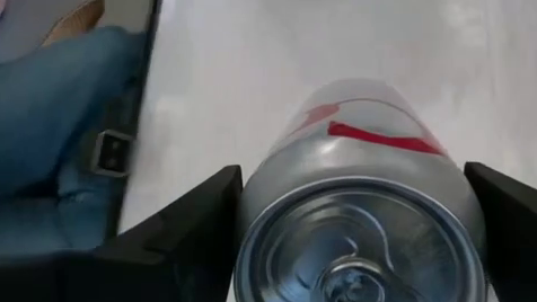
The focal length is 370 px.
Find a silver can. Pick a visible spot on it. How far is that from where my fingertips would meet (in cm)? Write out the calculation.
Where the fingertips would meet: at (355, 188), depth: about 10.9 cm
Silver can: at (362, 222), depth: about 7.8 cm
Ahead = object depth - fingertip depth = 7.8 - 10.9 = -3.1 cm
Right of the fingertips: about -0.1 cm
Down from the fingertips: about 0.2 cm
Distance = sqrt(ahead^2 + right^2 + down^2) = sqrt((-3.1)^2 + (-0.1)^2 + 0.2^2) = 3.1 cm
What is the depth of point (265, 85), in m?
0.406
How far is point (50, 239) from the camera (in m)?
0.459
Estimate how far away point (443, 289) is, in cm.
7.8
